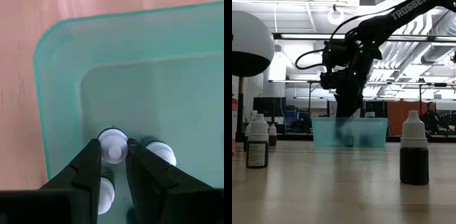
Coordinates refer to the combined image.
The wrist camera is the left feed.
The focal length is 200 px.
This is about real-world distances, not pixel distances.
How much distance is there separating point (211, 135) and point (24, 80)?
149 millimetres

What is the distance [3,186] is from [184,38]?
182 millimetres

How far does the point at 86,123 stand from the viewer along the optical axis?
0.508 ft

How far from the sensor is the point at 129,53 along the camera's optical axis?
15.4 cm

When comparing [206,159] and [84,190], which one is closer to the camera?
[84,190]

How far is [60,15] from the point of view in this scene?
0.154 m

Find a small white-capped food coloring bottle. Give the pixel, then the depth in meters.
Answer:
(112, 140), 0.104 meters

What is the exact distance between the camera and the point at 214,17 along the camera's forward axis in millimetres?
155

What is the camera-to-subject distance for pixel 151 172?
6.9cm

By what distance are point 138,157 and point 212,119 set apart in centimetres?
9.8

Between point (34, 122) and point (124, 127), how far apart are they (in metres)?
0.070

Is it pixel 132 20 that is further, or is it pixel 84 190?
pixel 132 20

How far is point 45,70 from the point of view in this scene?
15.4cm

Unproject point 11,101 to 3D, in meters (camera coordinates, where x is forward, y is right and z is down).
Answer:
(0.154, -0.080, -0.008)

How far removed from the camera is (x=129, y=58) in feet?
0.507

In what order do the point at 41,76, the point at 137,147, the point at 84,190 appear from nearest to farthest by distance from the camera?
the point at 84,190 < the point at 137,147 < the point at 41,76

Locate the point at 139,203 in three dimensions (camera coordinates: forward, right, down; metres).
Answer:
(0.080, 0.011, 0.036)

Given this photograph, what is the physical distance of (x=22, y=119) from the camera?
0.505 feet
